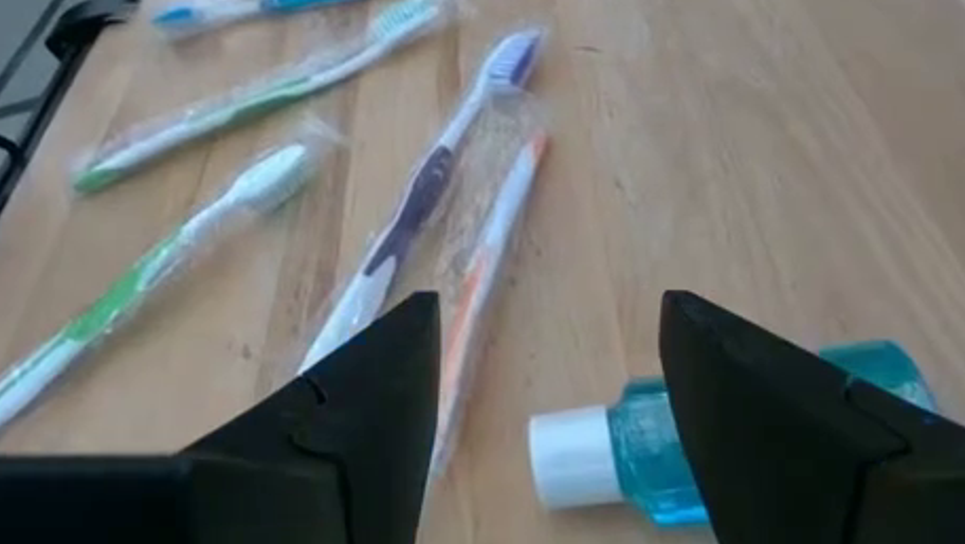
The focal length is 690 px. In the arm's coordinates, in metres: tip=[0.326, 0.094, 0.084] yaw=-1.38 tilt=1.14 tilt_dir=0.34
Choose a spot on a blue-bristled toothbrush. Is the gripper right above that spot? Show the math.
Blue-bristled toothbrush: at (187, 17)
Spot straight below the gripper: (621, 478)
Gap right in the image ~ -0.205 m
Gap up in the image ~ 0.278 m
Image right, in the arm's axes = (cos(yaw), sin(yaw)) = (cos(-1.38), sin(-1.38)) = (0.190, -0.982)
Image up, in the arm's axes = (-sin(yaw), cos(yaw)) = (0.982, 0.190)
Move = gap right * image right + gap up * image up = -0.205 * (0.190, -0.982) + 0.278 * (0.982, 0.190) = (0.234, 0.254) m
Target = tip + move = (0.326, 0.094) + (0.234, 0.254) = (0.560, 0.348) m
Length of the move = sqrt(0.234**2 + 0.254**2) = 0.345 m
Lined up (within 0.02 m)? 0.345 >= 0.02, so no
